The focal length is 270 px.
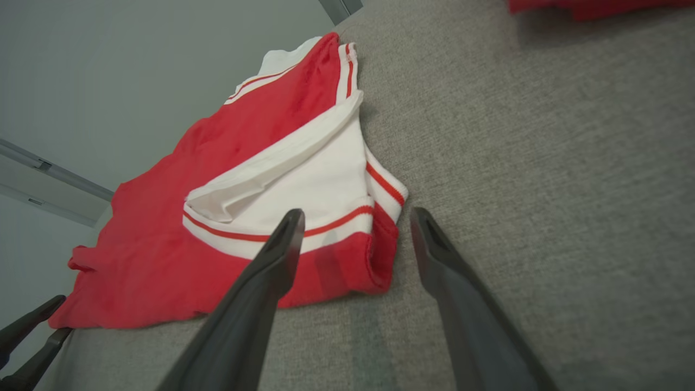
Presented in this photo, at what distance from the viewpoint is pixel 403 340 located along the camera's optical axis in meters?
0.092

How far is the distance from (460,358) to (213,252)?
15.6 centimetres

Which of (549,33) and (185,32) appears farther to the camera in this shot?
(185,32)

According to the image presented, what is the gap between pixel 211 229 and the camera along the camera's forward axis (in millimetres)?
173

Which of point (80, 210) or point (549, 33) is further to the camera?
point (80, 210)

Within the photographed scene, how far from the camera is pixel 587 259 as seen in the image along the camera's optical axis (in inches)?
2.99

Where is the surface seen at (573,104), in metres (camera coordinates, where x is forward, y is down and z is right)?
(0.097, -0.034, 0.084)

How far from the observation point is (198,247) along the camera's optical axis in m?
0.182

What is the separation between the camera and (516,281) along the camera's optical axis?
8.3 cm

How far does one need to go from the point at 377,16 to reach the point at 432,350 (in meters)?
0.244

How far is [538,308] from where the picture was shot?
7.7cm

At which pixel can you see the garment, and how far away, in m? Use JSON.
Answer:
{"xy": [217, 163], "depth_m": 0.222}

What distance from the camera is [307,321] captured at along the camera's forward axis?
0.116 meters

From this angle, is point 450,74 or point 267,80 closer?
point 450,74

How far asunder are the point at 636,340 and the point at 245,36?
626 mm

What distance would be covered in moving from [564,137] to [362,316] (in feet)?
0.327

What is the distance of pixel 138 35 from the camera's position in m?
0.489

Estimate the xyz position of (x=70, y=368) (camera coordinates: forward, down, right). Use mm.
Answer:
(220, 156, -248)
